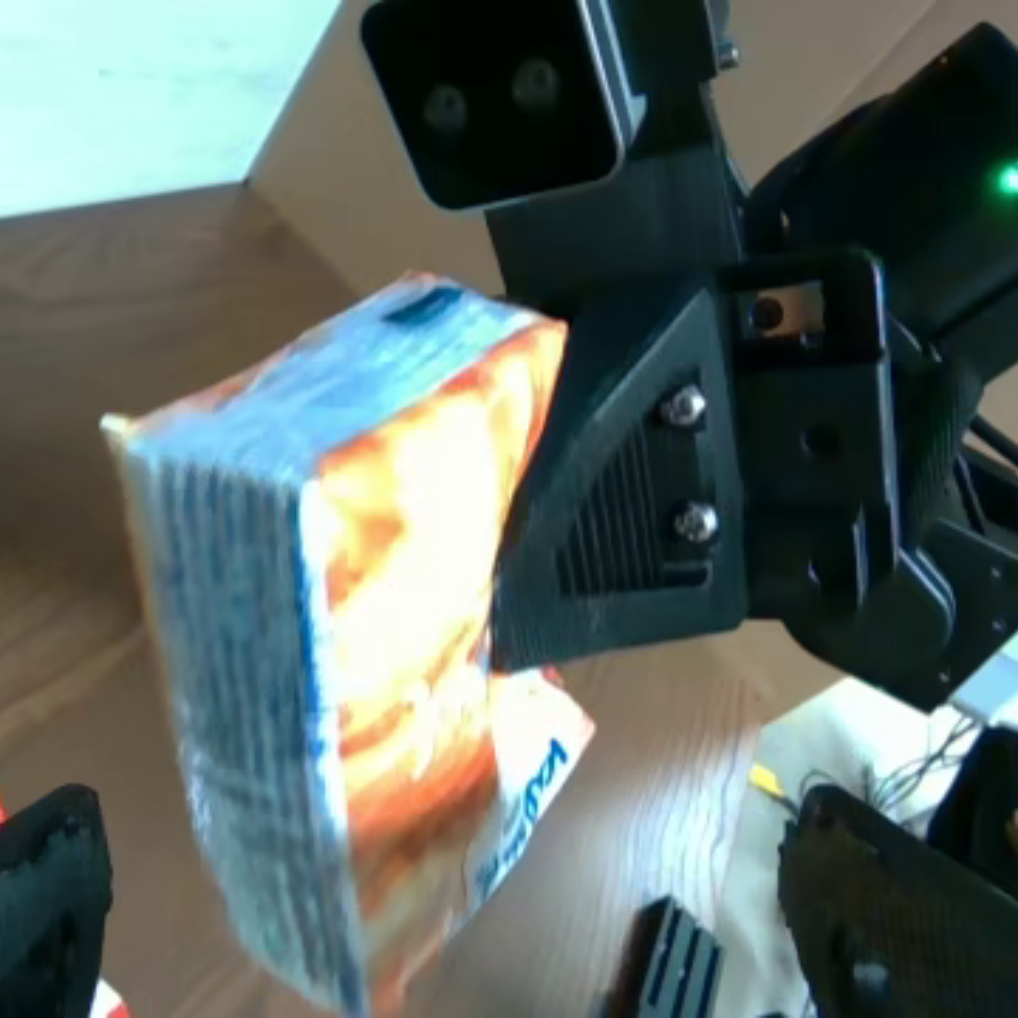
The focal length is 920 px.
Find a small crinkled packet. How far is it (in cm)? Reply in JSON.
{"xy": [377, 759], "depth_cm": 9.0}
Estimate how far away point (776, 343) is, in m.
0.17
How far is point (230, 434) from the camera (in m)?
0.08
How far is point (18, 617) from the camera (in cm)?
52.9
